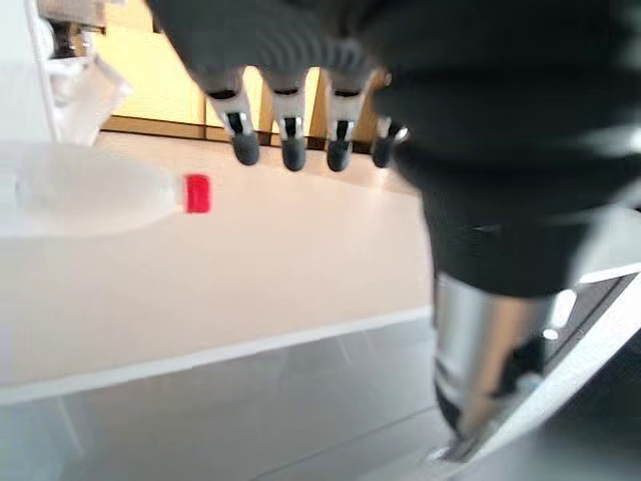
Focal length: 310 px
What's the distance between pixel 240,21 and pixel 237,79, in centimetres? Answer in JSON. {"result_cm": 7.8}
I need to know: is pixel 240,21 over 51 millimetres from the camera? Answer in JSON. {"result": true}
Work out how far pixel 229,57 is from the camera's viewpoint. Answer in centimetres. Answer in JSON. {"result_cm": 8.0}
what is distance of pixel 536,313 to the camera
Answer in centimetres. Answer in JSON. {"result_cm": 6.9}
